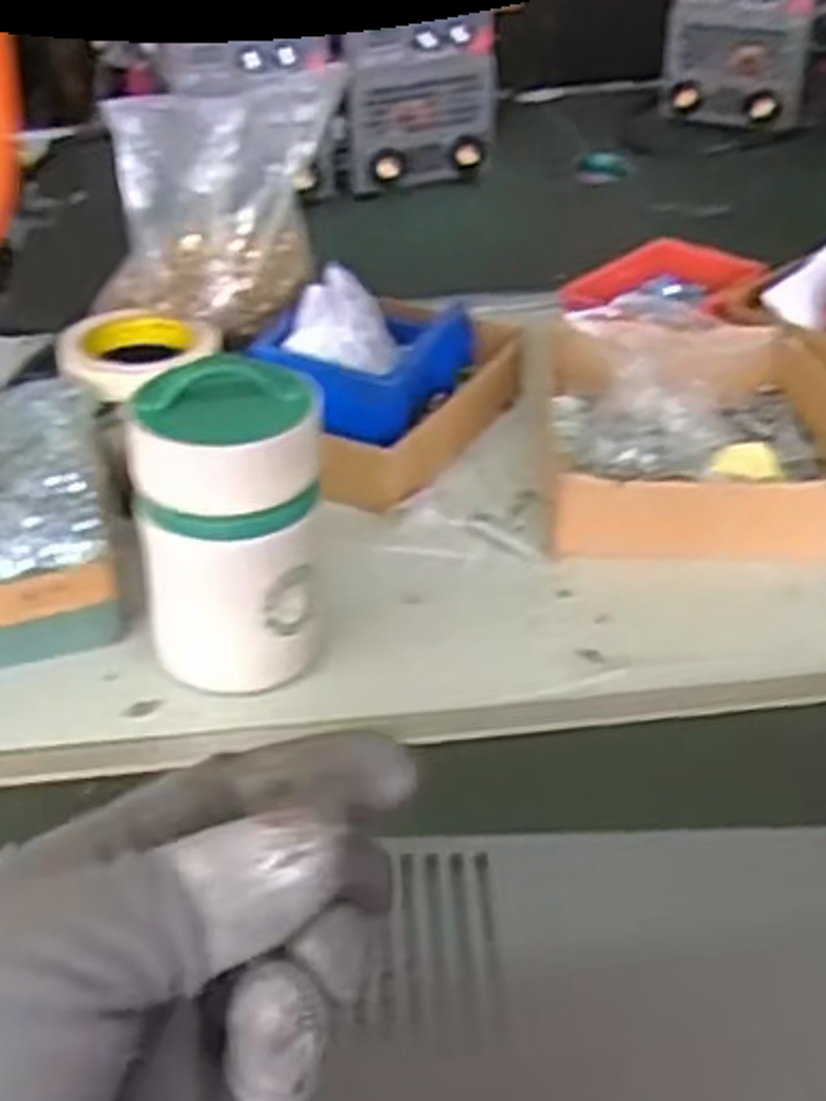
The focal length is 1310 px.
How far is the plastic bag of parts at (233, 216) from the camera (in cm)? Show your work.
Endpoints: (240, 85), (240, 335)
Actual span ≈ 17.7 cm
Span in the image = 335 - 85 = 250 px
Distance = focal length * actual span / span in the image = 1310 * 17.7 / 250 = 92.7 cm
